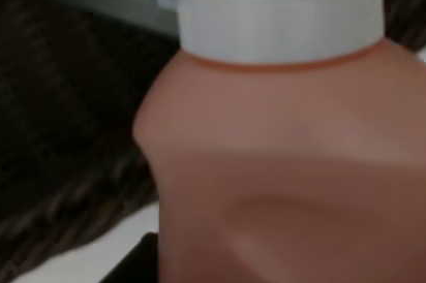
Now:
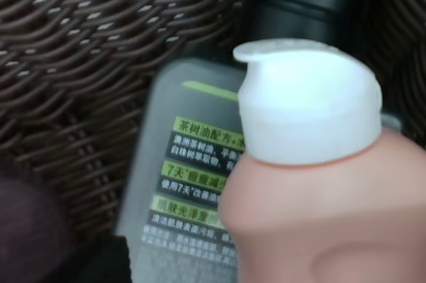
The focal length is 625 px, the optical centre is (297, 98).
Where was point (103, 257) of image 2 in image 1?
on the gripper
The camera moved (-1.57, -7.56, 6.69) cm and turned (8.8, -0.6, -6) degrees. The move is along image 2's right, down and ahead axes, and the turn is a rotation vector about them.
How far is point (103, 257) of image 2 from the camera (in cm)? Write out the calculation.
In image 1: it moves with the camera, so can't triangulate
Depth ≈ 10.7 cm
